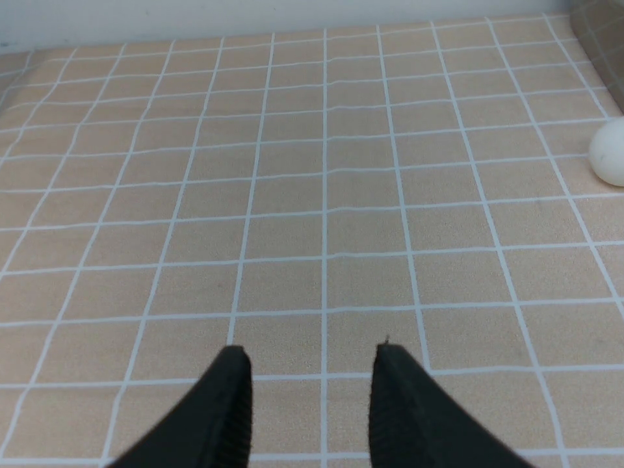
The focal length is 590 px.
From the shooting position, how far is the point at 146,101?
1.566ft

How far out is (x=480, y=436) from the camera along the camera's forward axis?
82mm

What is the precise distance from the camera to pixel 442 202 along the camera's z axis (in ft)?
1.171

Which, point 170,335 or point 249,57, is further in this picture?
point 249,57

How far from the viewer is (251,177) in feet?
1.287

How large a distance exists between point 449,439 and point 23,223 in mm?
359

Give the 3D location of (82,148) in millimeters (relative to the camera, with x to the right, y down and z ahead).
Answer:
(-171, -64, 435)

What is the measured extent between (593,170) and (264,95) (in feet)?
0.805

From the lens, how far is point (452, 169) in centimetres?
37.9

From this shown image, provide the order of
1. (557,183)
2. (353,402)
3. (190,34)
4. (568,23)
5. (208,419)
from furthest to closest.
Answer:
(190,34), (568,23), (557,183), (353,402), (208,419)

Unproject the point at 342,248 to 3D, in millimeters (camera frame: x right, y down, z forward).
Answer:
(17, 8, 335)

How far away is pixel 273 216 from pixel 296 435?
147mm

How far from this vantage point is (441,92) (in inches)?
17.63

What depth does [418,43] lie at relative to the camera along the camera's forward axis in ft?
1.670

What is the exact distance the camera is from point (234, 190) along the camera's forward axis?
383 millimetres

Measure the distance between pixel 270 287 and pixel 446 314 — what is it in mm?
94

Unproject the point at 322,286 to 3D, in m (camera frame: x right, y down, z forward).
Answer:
(0.005, 0.028, 0.316)

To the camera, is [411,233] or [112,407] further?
[411,233]

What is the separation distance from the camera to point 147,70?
518 millimetres

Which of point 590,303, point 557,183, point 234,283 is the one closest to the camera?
point 590,303

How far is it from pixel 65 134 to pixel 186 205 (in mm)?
145

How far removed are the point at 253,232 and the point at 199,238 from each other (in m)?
0.033

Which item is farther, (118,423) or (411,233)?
(411,233)
